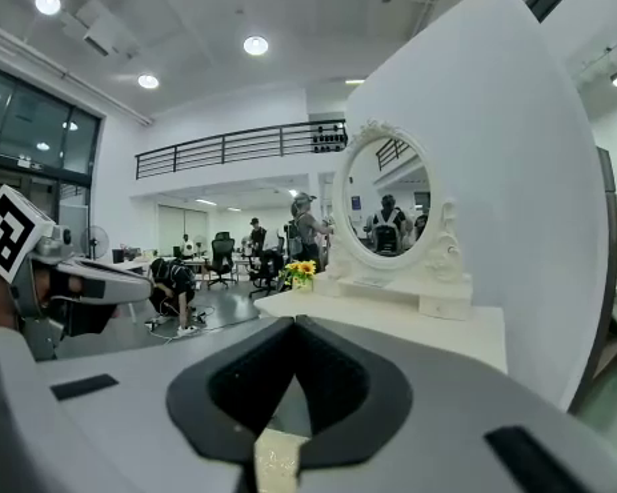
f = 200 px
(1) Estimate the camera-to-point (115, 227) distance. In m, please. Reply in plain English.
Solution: It's 3.97m away.
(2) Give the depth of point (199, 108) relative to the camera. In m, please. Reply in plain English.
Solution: 4.34m from the camera.
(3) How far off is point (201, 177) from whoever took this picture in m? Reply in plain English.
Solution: Estimated at 4.47m.
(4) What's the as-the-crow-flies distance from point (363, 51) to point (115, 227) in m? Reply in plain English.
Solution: Roughly 7.77m.
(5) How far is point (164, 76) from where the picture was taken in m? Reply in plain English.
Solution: Around 3.34m.
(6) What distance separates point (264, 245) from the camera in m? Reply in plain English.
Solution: About 3.58m from the camera.
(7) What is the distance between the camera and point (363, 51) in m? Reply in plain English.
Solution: Roughly 3.48m from the viewpoint.
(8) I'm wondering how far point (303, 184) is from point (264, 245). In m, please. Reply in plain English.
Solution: 2.11m or so.
